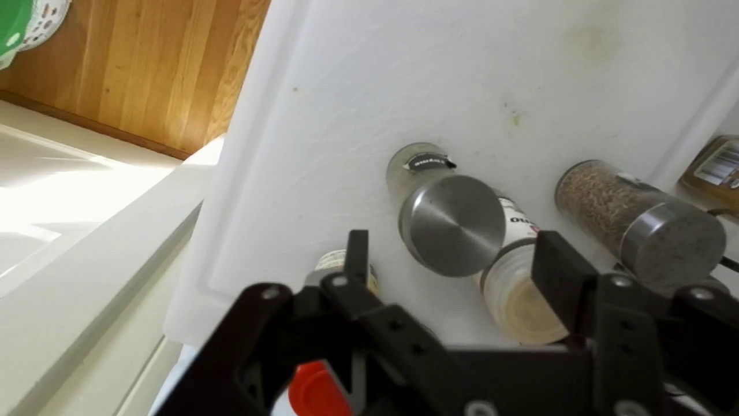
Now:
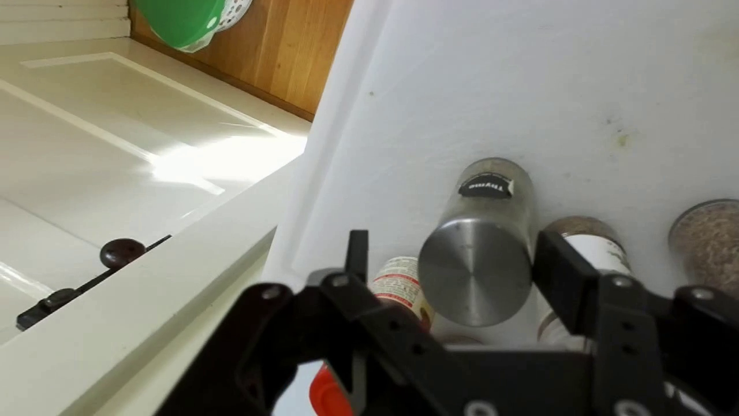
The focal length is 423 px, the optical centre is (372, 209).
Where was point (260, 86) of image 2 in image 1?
[83, 114]
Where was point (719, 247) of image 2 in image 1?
[599, 193]
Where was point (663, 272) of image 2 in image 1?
[557, 226]
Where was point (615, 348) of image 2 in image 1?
on the gripper
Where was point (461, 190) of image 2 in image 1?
[410, 168]
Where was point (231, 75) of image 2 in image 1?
[42, 102]
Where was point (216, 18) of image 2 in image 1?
[18, 35]
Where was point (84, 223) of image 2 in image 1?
out of view
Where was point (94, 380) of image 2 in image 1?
out of view
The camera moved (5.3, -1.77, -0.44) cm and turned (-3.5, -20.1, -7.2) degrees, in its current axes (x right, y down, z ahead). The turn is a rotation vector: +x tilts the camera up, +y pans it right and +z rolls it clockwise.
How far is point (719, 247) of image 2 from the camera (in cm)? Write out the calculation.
Match in image 1: (599, 193)
Lens distortion: small
Corrected for the turn = (599, 193) rotated by (3.5, 20.1, 7.2) degrees = (850, 207)
Shift in x = 850 − 719 = 131 px
Pixels from centre = 850 − 372 = 478 px
Depth = (focal length × move right − pixels from centre × move ahead) / shift = (423 × 5.3 − 478 × (-0.44)) / 131 = (2241.9 − (-210.32)) / 131 = 2452.22 / 131 = 18.7 cm
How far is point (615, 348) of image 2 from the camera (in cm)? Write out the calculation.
Match in image 1: it moves with the camera, so can't triangulate
Estimated depth ≈ 8.7 cm
